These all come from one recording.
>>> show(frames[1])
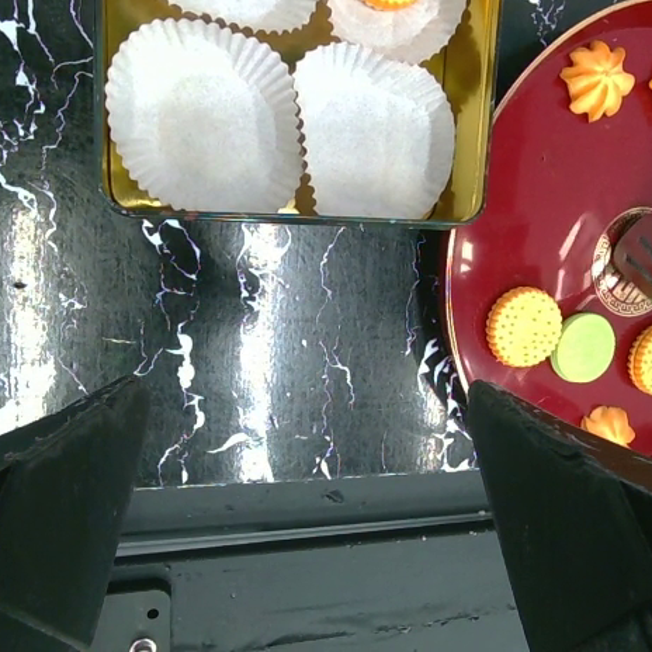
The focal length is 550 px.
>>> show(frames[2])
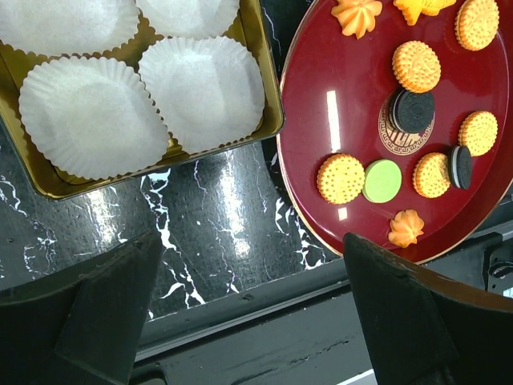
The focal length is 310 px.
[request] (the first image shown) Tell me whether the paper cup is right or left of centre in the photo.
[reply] Right.
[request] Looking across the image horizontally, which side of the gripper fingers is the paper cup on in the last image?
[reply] Left.
